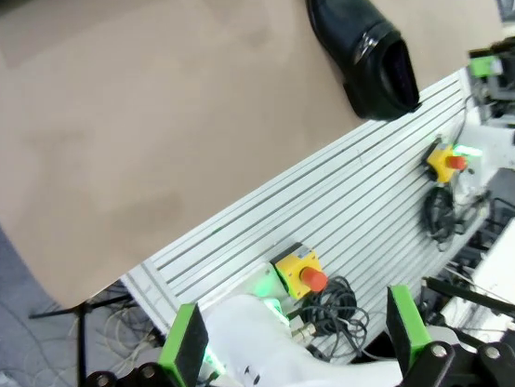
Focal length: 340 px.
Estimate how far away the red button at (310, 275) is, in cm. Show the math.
True size ≈ 5.1 cm
Opposite edges: (304, 268), (323, 288)
Size in the image = √((323 - 304)² + (288 - 268)²) = 28 px
Distance from the camera = focal length · true size / size in the image = 340 · 5.1 / 28 = 61.9 cm
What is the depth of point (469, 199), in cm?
101.3
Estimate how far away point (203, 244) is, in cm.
57.2
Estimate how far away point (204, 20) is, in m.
0.359
